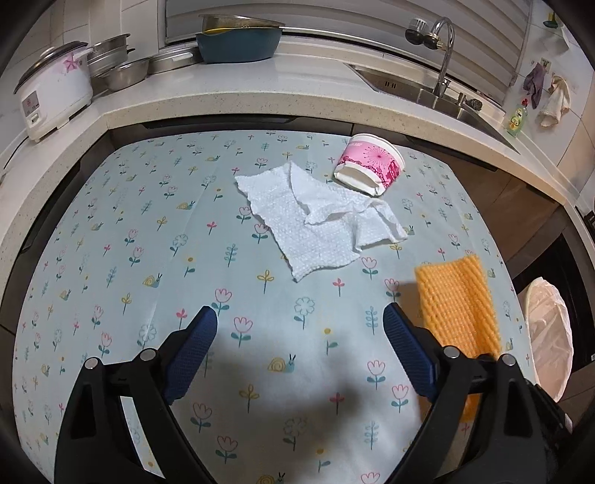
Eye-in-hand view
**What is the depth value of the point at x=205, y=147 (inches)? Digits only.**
12.4

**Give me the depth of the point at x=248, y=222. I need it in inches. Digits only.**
9.0

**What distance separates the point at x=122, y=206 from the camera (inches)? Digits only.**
9.1

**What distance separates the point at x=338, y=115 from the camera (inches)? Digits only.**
13.4

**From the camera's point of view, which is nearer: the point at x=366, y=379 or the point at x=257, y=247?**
point at x=366, y=379

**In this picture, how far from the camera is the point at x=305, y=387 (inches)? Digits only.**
5.5

